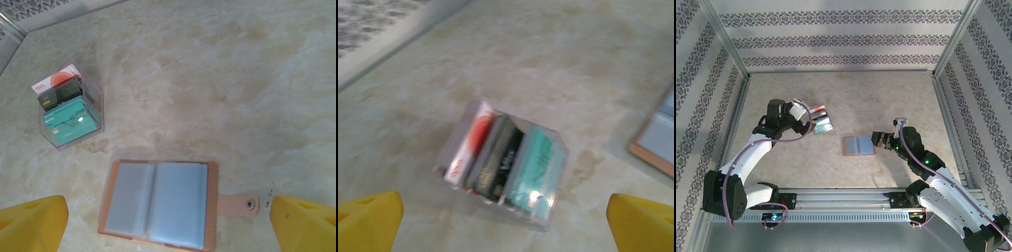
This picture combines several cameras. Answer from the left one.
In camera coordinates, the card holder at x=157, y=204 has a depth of twenty-six centimetres.
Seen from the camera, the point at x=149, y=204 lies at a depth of twenty-seven centimetres.
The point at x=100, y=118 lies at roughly thirty-seven centimetres from the camera.
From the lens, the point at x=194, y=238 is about twenty-three centimetres away.
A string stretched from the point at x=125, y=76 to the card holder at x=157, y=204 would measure twenty-seven centimetres.
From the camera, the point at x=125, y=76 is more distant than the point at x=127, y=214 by fifteen centimetres.
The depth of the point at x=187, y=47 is thirty-nine centimetres.
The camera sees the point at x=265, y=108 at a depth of twenty-seven centimetres.
